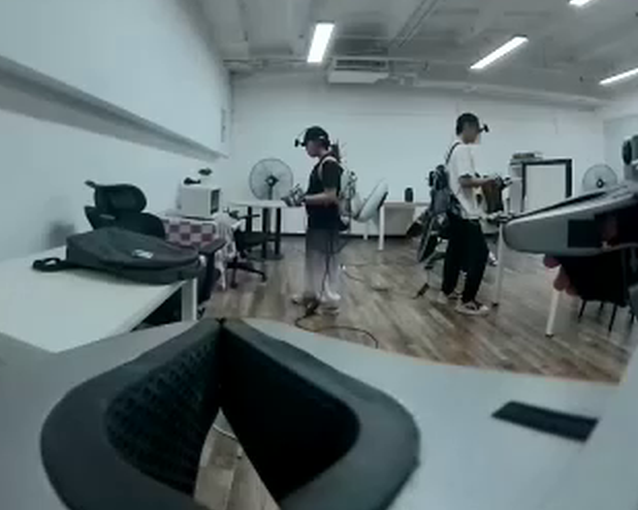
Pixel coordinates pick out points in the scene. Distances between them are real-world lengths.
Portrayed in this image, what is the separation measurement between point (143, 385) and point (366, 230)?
5.573 meters

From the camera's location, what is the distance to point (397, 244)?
5453mm

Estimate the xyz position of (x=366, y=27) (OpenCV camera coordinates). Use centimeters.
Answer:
(92.7, -328.7, 401.5)

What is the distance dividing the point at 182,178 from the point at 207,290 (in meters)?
1.915

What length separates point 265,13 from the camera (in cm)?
320.4

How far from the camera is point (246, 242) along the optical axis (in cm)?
310.2

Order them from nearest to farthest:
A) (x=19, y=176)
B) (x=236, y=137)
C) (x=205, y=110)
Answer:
1. (x=19, y=176)
2. (x=205, y=110)
3. (x=236, y=137)

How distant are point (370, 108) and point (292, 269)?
3.308 meters

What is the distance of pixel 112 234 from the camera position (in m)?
0.990

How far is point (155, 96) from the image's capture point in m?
1.839

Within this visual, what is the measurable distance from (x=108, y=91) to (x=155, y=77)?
73.4 cm

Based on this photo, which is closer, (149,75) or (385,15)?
(149,75)

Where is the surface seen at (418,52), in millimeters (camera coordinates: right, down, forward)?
(1888, -3248, 4711)

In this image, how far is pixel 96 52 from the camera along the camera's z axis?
1.034 m

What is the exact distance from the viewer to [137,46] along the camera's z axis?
4.700 ft

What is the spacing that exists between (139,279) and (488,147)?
6353 millimetres

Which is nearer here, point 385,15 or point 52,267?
point 52,267

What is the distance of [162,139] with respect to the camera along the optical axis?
2.425m

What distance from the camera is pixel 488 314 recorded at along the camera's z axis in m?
2.764

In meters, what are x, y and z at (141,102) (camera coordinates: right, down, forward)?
(-1.129, -0.976, 1.628)

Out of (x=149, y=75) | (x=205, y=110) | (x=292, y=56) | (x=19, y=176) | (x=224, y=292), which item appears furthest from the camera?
(x=292, y=56)

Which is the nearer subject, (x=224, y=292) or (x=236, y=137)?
(x=224, y=292)

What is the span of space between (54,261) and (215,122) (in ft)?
12.291
